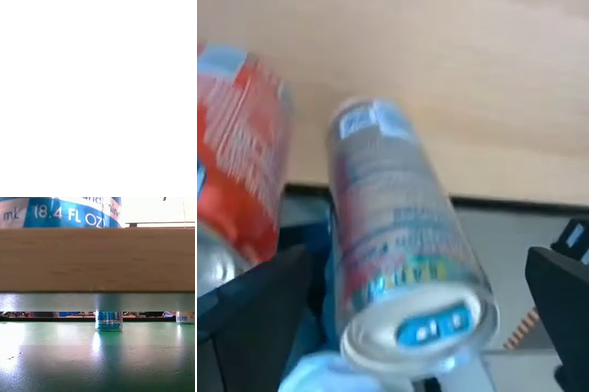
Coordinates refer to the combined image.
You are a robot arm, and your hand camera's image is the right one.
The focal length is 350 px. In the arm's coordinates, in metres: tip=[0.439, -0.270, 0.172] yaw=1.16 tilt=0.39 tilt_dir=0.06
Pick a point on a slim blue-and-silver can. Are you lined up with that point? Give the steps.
Slim blue-and-silver can: pixel (401, 261)
Going straight down, the gripper lands at: (419, 260)
Offset right in the image ~ -0.007 m
Offset up in the image ~ 0.006 m
Image right, in the arm's axes = (cos(yaw), sin(yaw)) = (cos(1.16), sin(1.16)) = (0.399, 0.917)
Image up, in the arm's axes = (-sin(yaw), cos(yaw)) = (-0.917, 0.399)
Move = offset right * image right + offset up * image up = -0.007 * (0.399, 0.917) + 0.006 * (-0.917, 0.399) = (-0.008, -0.004) m
Target = tip + move = (0.439, -0.270) + (-0.008, -0.004) = (0.431, -0.274) m
Distance to move = sqrt((-0.008)**2 + (-0.004)**2) = 0.009 m
Lined up (within 0.02 m)? 0.009 < 0.02, so yes
